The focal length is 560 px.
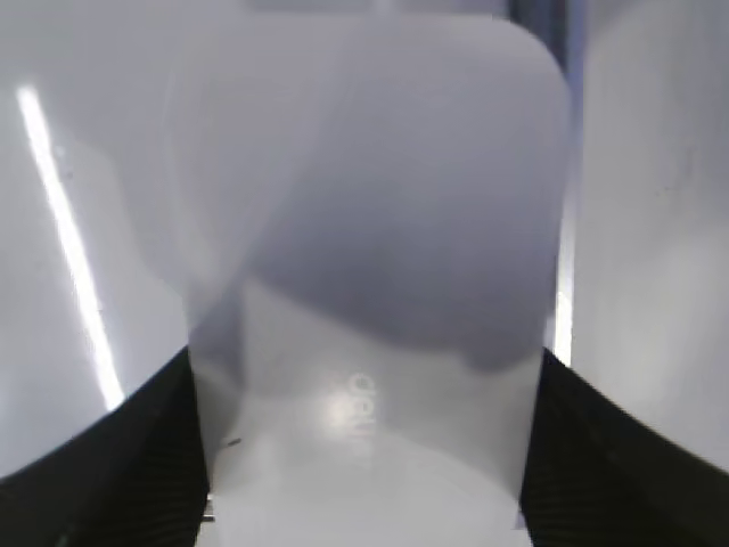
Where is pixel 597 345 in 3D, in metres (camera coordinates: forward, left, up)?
(0.200, -0.082, -0.033)

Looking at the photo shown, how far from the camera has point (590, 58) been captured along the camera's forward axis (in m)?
0.161

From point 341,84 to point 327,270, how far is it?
0.094ft

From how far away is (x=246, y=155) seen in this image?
0.281 feet

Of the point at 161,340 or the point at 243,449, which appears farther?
the point at 161,340

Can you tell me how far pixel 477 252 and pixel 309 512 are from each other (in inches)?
2.35

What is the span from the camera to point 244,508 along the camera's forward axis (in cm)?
10.8

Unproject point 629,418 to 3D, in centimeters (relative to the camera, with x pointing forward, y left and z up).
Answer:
(8.5, -3.9, -2.5)

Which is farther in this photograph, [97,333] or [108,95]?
[97,333]

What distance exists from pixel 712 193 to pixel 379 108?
140 mm

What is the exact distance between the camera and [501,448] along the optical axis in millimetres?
102

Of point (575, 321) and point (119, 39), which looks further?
point (575, 321)

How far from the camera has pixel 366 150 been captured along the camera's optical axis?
0.085 m

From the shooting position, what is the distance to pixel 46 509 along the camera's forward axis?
64 millimetres

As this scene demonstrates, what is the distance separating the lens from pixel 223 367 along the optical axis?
0.318ft

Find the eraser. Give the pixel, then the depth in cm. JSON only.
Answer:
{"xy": [376, 228], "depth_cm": 8.8}

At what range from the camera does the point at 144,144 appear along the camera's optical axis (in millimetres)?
174
